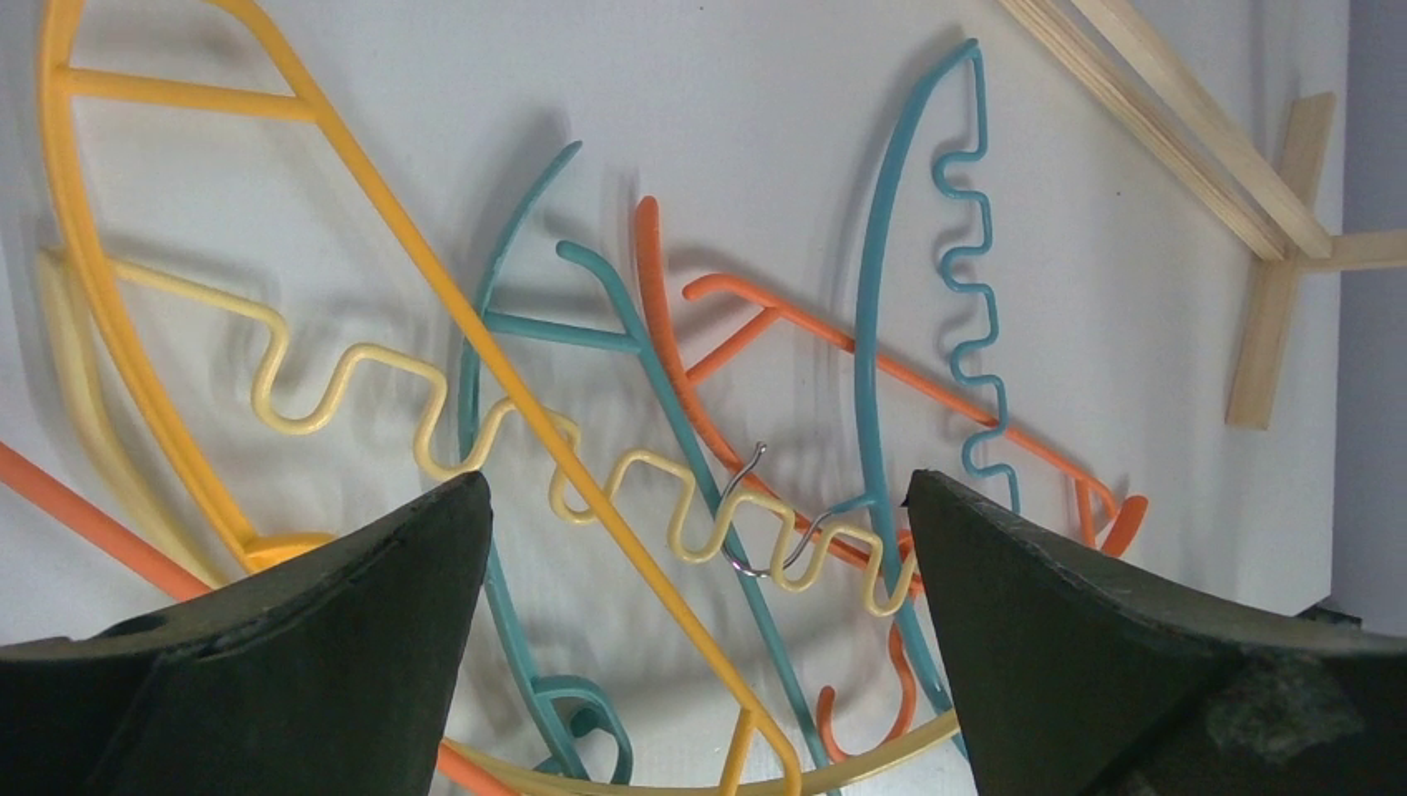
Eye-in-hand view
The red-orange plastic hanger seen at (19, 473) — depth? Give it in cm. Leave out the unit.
17.0
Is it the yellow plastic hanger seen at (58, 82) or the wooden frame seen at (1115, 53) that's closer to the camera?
yellow plastic hanger
